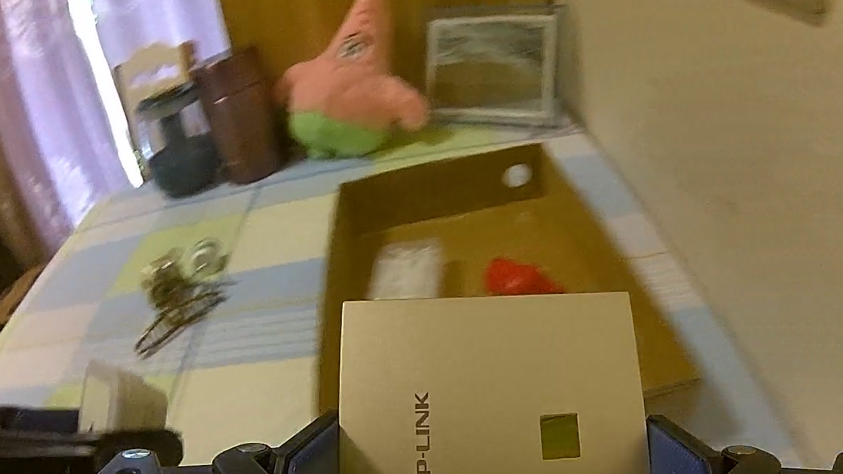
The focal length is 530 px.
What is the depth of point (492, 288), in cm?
42.0
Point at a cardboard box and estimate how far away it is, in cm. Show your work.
Pixel: (495, 419)
Endpoints: (341, 439), (646, 434)
Size in pixels = √((646 - 341)² + (439 - 434)²) = 305 px
Actual size ≈ 7.7 cm
Distance = focal length × actual size / size in pixels = 530 × 7.7 / 305 = 13.4 cm
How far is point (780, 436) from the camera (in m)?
0.303
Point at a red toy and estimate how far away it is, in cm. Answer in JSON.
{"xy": [506, 279], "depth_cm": 40.1}
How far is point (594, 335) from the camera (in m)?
0.138
